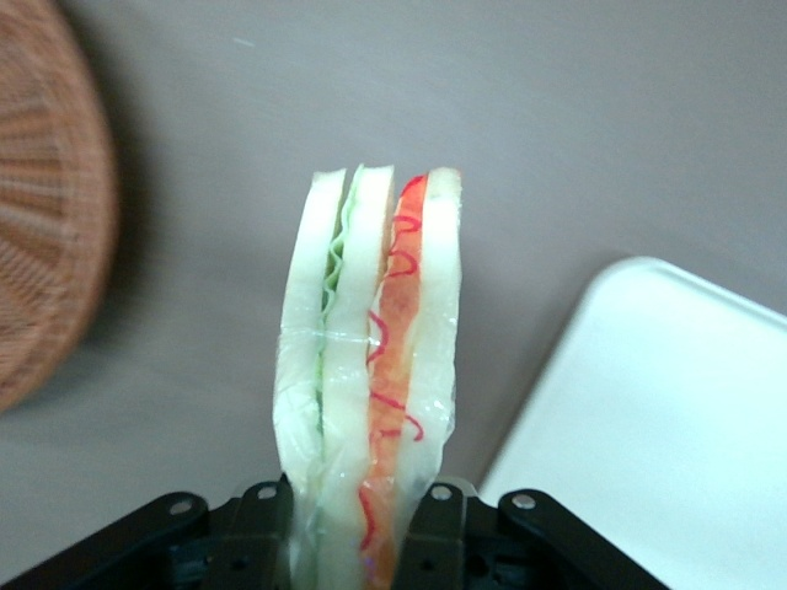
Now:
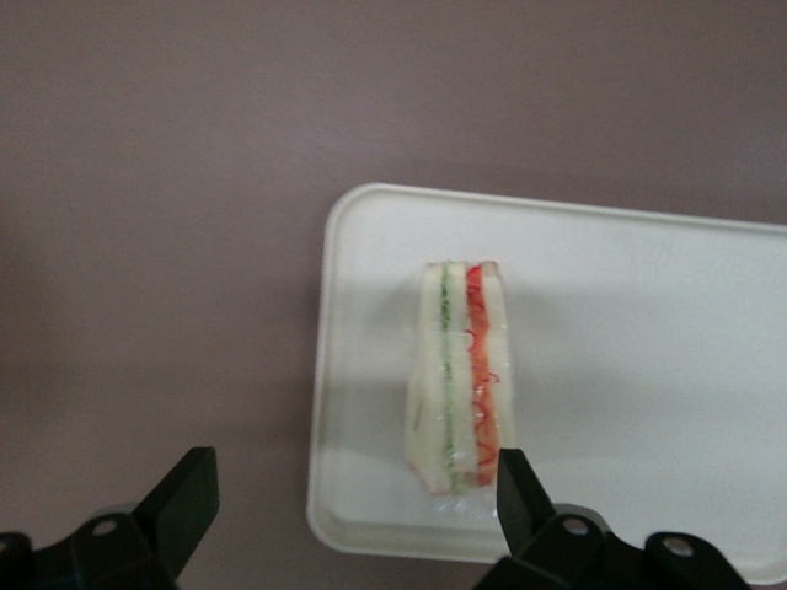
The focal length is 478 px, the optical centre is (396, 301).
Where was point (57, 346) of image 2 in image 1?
[252, 312]
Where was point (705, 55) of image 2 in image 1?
out of view
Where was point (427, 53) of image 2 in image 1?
[770, 145]
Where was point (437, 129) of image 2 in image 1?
[742, 227]
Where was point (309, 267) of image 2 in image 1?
[550, 321]
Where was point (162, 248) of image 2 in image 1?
hidden
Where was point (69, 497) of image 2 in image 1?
[203, 466]
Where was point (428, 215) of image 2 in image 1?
[695, 311]
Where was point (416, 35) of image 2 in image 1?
[768, 121]
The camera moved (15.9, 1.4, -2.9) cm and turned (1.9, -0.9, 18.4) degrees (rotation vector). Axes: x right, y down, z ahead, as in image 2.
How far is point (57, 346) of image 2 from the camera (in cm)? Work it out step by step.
Match in image 1: (252, 312)
Lens distortion: small
With the camera's turn undone = (252, 312) rotated by (-1.9, 0.9, -18.4) degrees = (273, 371)
Shift in x = 273 - 57 = 216 px
Pixels from centre = 273 - 396 = -123 px
Depth = (focal length * move right - pixels from centre * move ahead) / shift = (478 * 15.9 - (-123) * (-2.9)) / 216 = (7600.2 - 356.7) / 216 = 7243.5 / 216 = 33.5 cm
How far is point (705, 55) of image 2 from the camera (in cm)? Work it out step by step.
Match in image 1: out of view, so can't triangulate
Depth by eye: about 30.1 cm
